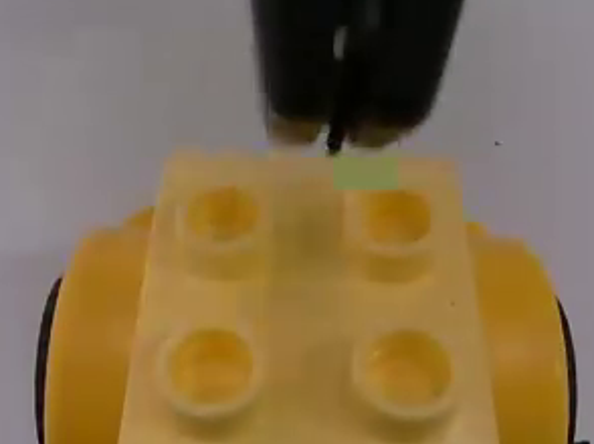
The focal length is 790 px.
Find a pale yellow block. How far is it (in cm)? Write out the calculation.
Location: (310, 426)
Edges: (134, 353), (485, 353)
Apparent size = 485 - 134 = 351 px
Physical size ≈ 3.1 cm
Depth = focal length · physical size / apparent size = 790 · 3.1 / 351 = 7.0 cm
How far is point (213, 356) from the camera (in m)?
0.069
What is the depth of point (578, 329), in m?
0.122
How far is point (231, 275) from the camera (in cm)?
7.4
